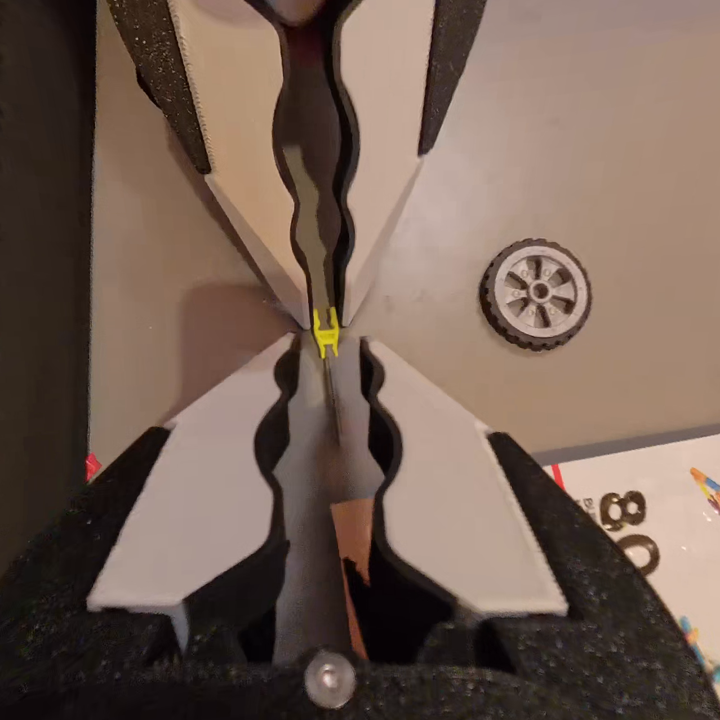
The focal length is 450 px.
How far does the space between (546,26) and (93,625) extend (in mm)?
277

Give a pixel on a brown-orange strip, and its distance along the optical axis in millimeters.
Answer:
(354, 550), 161 millimeters

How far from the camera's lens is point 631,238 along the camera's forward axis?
0.208m

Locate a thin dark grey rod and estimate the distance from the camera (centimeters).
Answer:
[332,394], 17.9 centimeters

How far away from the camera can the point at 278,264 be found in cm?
14.9

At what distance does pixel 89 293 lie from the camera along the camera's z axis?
175mm

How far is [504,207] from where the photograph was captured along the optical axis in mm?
204

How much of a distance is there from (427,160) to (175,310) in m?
0.124

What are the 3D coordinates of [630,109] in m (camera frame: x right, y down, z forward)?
(0.120, -0.111, 0.220)

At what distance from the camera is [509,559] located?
0.069 m

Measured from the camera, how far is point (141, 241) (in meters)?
0.182

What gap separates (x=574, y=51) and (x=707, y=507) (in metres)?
0.203

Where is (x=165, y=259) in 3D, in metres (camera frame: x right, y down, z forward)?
(-0.080, -0.040, 0.182)

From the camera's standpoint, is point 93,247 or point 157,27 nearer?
point 157,27

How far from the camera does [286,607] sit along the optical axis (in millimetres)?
163

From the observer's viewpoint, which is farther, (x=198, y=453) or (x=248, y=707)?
(x=198, y=453)

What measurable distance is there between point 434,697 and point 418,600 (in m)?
0.021

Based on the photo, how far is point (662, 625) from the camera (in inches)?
2.43

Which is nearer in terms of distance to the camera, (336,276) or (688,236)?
(336,276)
